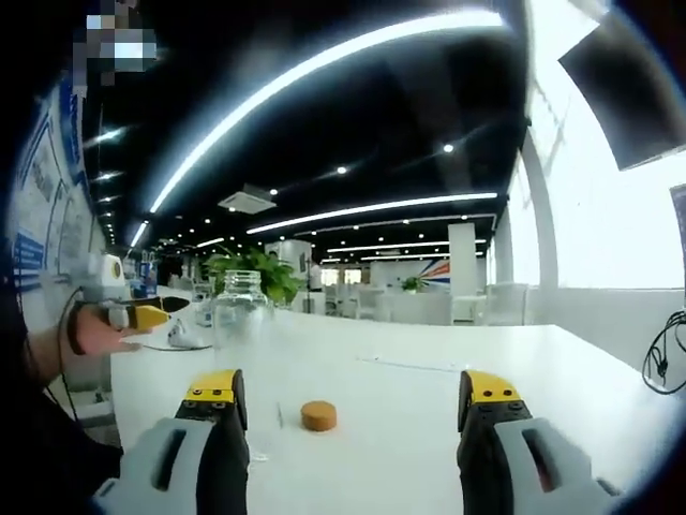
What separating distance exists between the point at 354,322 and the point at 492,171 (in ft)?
11.24

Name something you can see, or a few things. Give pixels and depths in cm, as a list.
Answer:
- cup [241, 315]: 18.4 cm
- lid [318, 415]: 24.7 cm

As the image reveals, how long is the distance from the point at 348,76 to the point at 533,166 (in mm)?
2264

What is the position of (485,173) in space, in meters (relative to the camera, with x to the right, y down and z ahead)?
(2.179, -1.507, 3.078)

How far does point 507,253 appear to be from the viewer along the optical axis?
3756 mm

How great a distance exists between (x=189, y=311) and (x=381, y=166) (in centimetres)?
314.2

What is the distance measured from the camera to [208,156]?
105.72 inches

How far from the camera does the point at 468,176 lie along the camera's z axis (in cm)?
324.8

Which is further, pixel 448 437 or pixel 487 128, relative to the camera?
pixel 487 128

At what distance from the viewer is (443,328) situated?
3.201 ft

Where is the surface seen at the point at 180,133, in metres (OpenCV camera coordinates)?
(-2.292, -1.744, 1.983)

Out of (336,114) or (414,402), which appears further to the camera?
(336,114)

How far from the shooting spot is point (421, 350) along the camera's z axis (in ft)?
2.11

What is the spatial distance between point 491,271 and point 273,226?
5.47 metres

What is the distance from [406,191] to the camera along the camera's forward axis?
391.9 cm

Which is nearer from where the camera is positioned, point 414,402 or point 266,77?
point 414,402

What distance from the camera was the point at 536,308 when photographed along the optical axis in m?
1.88

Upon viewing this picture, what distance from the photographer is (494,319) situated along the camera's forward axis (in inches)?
70.04
